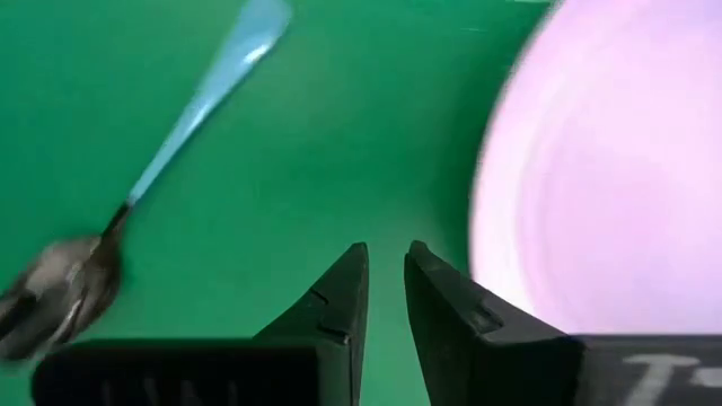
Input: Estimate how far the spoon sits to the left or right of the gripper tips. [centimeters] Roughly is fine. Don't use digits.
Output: Left: fifteen centimetres
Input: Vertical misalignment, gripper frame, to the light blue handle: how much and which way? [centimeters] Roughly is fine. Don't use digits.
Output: Up: seven centimetres
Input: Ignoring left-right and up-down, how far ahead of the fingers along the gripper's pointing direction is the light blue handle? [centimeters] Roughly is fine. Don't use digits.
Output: Nine centimetres
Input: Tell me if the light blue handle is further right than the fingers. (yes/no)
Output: No
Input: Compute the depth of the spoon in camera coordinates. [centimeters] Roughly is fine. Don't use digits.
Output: Sixteen centimetres
